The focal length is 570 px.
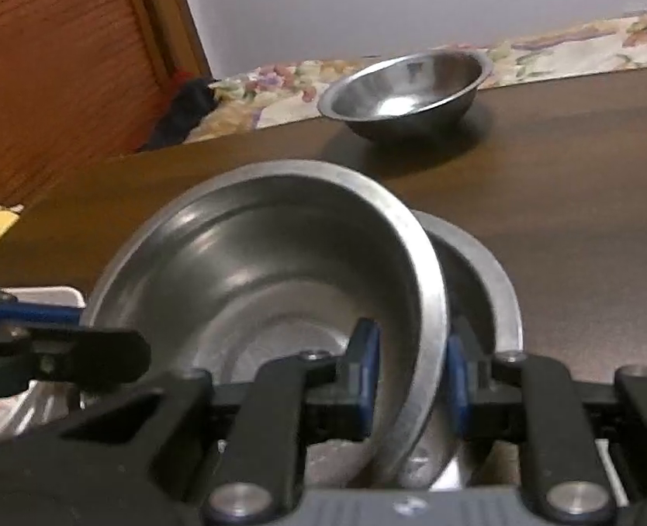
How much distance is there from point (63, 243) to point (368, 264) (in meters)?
0.358

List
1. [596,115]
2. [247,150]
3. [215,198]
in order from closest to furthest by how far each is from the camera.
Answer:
1. [215,198]
2. [596,115]
3. [247,150]

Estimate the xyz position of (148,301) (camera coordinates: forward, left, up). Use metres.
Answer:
(0.192, 0.061, -0.014)

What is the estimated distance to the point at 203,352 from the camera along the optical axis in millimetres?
197

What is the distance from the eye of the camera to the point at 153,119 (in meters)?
1.376

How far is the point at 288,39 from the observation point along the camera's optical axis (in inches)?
86.78

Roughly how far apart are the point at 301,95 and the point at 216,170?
0.948 metres

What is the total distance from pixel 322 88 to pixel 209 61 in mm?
1214

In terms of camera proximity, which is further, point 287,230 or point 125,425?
point 287,230

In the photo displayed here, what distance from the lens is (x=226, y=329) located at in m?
0.199

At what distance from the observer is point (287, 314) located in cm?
19.5

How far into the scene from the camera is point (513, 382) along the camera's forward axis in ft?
0.319

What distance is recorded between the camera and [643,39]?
1068 mm

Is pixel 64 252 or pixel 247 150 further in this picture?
pixel 247 150

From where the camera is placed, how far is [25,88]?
100.6 cm

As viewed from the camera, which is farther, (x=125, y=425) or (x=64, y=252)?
(x=64, y=252)

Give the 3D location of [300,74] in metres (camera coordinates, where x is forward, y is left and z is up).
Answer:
(1.449, 0.068, 0.488)

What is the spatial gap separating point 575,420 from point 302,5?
2271mm

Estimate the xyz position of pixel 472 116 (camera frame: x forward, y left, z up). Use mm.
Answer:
(391, -106, 104)

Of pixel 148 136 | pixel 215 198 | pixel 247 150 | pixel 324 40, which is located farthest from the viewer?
pixel 324 40

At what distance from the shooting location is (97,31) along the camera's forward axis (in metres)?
1.186

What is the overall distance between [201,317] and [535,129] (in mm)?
256

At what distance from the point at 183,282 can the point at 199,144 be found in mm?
360
